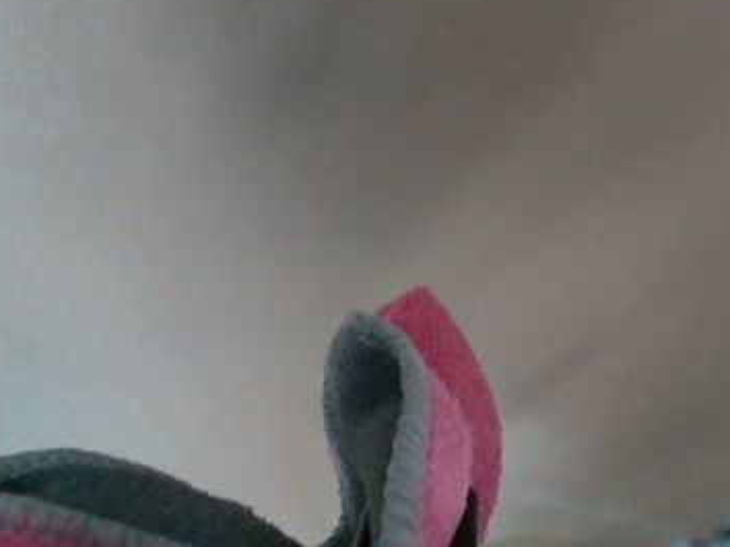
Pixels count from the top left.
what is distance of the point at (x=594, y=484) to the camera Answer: about 74.4 centimeters
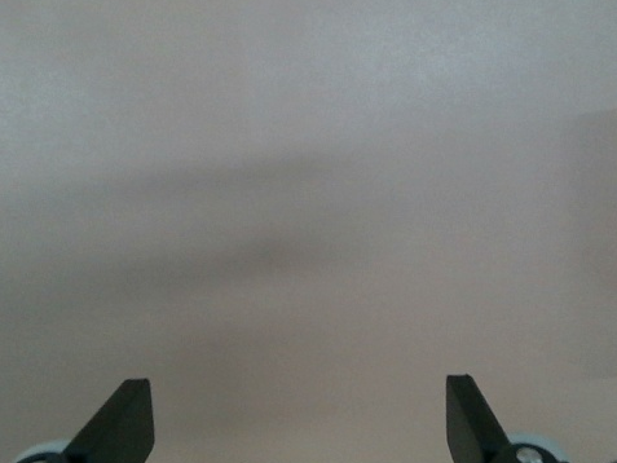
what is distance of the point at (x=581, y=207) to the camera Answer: about 57.5 centimeters
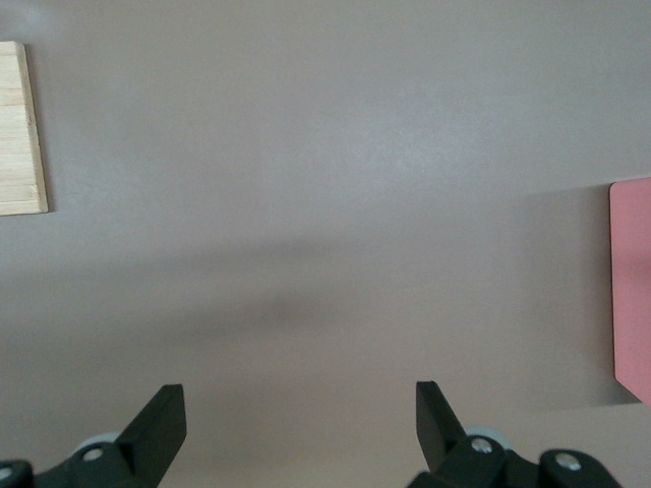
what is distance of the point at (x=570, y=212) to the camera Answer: about 56.6 centimeters
